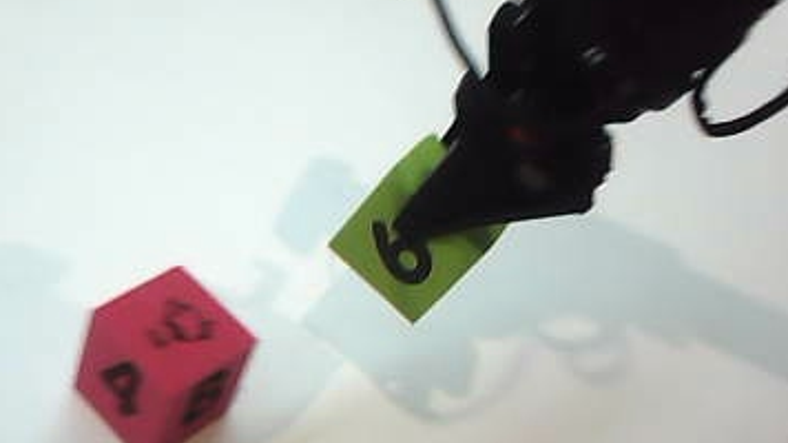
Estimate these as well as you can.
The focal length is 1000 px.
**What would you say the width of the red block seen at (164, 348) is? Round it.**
around 7 centimetres

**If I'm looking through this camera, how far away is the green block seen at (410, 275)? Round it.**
around 43 centimetres

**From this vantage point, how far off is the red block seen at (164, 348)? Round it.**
around 40 centimetres

